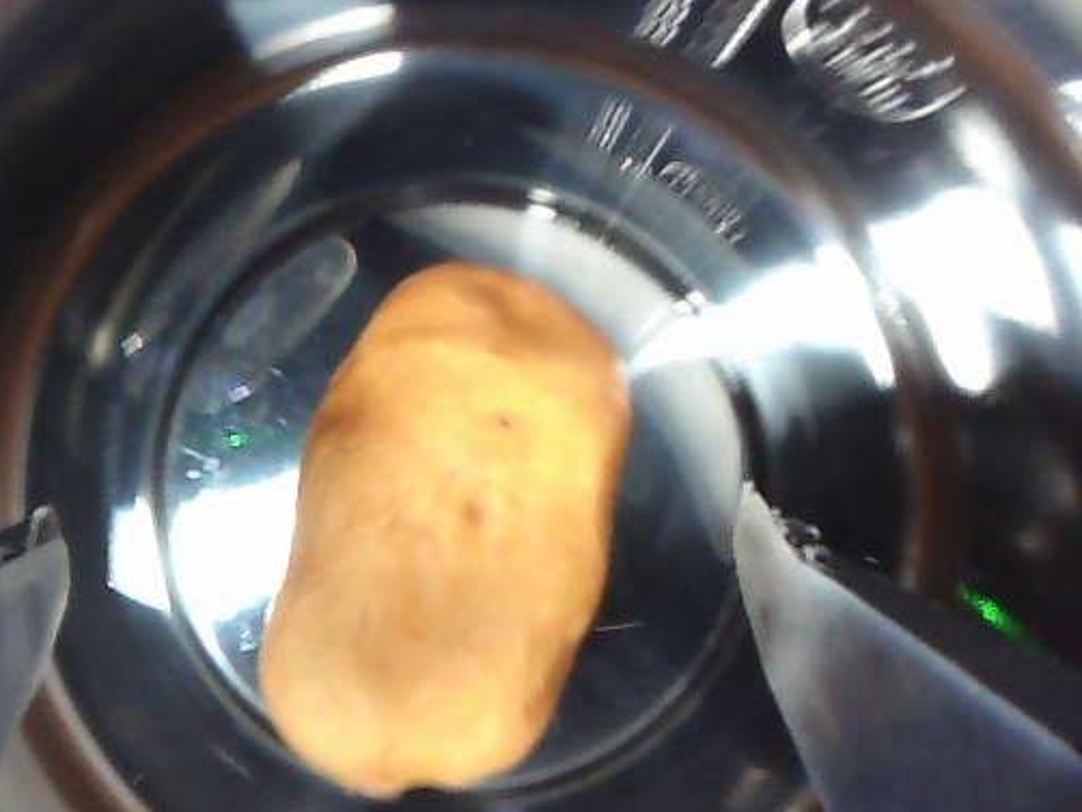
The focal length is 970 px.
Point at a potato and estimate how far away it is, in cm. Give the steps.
Position in the image: (466, 444)
Edges: (395, 791), (505, 273)
Apparent size = sqrt((505 - 395)^2 + (791 - 273)^2) = 530 px
Real size ≈ 8.6 cm
Distance from the camera = focal length * real size / apparent size = 970 * 8.6 / 530 = 15.7 cm
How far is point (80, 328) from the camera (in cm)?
19.8
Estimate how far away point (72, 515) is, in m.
0.21
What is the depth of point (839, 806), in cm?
10.9
